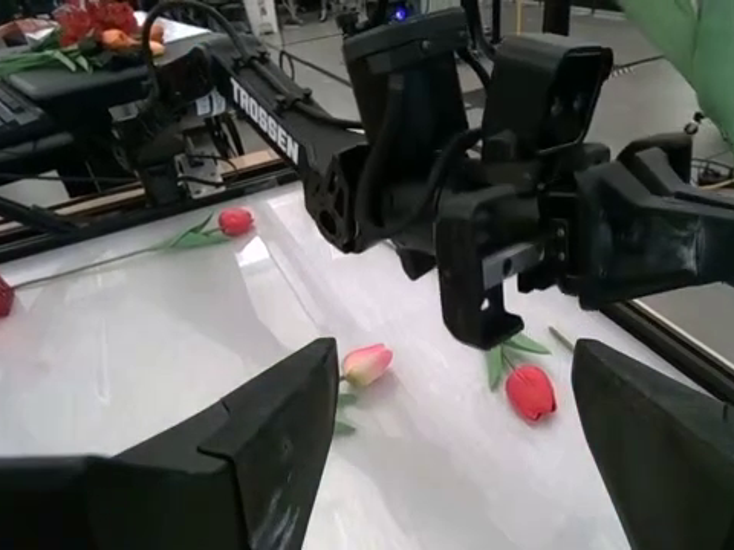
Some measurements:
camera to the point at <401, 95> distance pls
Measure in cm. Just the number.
24.6
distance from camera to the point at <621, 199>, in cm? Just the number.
18.0
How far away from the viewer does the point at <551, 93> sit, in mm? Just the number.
209
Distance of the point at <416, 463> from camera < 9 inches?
no
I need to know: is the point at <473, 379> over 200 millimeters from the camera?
yes
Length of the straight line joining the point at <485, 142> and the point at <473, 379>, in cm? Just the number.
25.6
